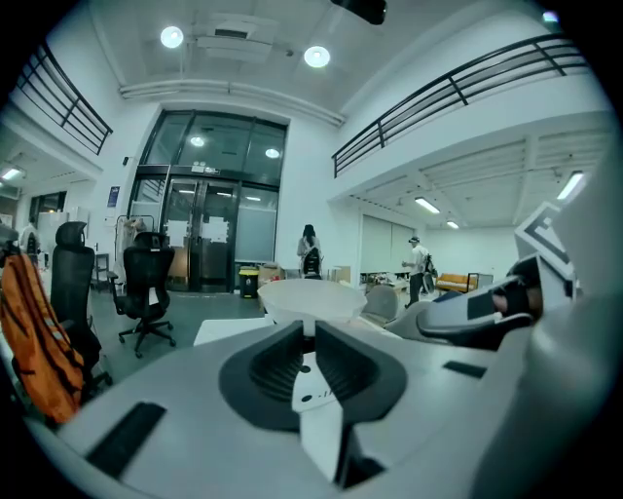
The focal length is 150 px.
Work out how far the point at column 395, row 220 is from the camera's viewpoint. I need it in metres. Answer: The point at column 395, row 220 sits about 4.566 m away.
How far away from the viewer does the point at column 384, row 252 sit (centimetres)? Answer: Estimated at 448.5 cm.
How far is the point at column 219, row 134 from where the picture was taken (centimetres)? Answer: About 270.7 cm from the camera.
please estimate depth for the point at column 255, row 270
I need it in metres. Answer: Around 2.859 m.
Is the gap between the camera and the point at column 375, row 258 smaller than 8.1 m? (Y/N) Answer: Y.
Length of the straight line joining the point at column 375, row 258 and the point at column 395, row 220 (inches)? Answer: The distance is about 62.6 in.
